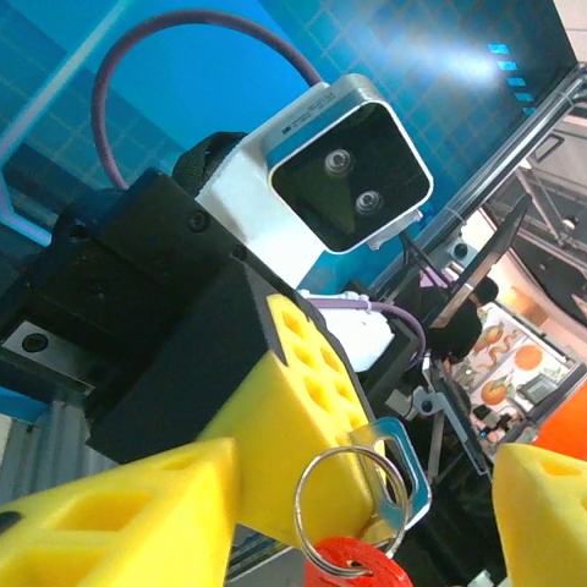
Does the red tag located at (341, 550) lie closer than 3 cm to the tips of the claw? Yes
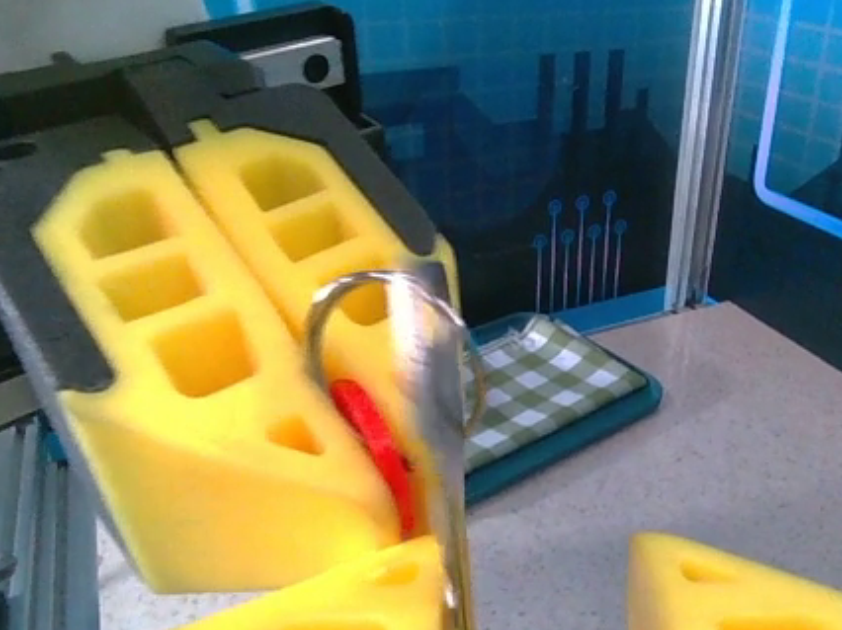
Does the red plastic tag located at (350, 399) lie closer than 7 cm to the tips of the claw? Yes
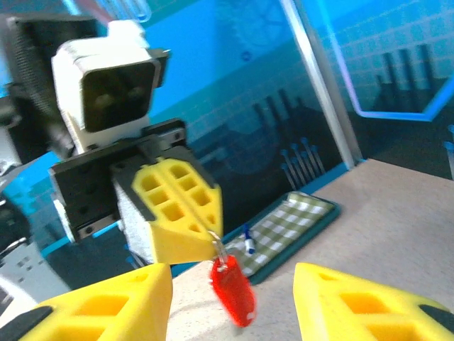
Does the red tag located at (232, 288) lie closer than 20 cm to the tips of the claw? Yes
